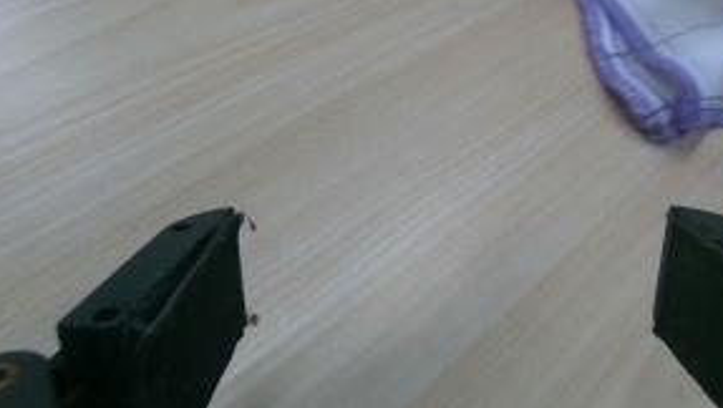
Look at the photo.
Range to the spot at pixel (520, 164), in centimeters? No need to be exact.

16 centimeters

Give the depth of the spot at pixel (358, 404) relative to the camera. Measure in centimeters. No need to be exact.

12 centimeters

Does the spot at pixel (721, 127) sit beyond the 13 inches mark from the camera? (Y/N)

N

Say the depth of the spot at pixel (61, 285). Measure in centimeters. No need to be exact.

12 centimeters

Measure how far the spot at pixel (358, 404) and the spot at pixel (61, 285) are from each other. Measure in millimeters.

69 millimeters

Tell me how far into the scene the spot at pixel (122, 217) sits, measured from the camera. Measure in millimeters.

134 millimeters

